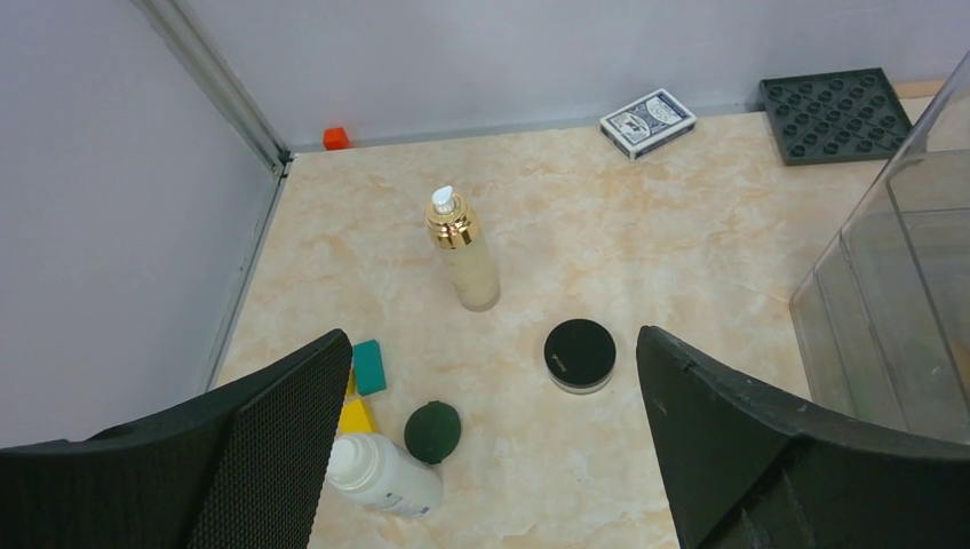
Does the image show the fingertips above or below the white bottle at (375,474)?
In the image, the fingertips are above the white bottle at (375,474).
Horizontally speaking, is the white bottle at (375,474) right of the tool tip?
No
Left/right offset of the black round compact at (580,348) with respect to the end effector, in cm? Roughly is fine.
Estimate: 8 cm to the right.
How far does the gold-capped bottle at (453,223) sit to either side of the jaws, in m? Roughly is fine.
Estimate: 0.03 m to the left.
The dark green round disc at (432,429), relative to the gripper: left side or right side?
I'd say left.
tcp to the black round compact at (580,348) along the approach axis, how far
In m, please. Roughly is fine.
Close to 0.15 m.
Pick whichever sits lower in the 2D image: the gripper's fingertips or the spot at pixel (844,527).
In the 2D image, the spot at pixel (844,527) appears lower than the gripper's fingertips.
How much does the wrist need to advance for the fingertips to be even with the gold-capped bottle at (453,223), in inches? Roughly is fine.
8 in.
